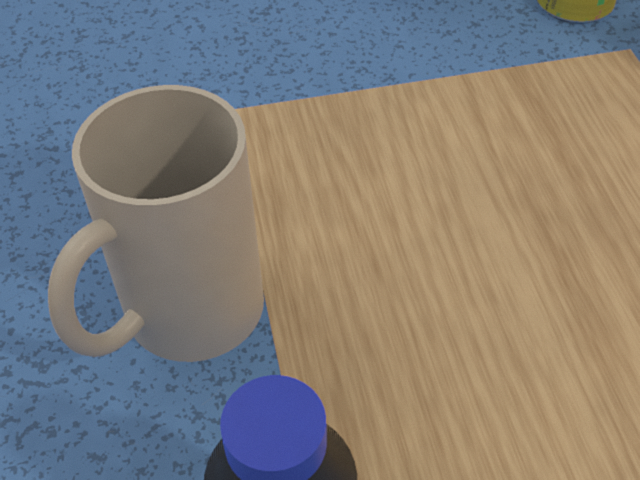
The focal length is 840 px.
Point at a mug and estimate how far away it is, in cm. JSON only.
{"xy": [165, 243], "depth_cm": 33.5}
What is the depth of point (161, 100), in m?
0.364
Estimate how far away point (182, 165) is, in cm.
39.5
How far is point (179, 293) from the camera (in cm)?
36.1
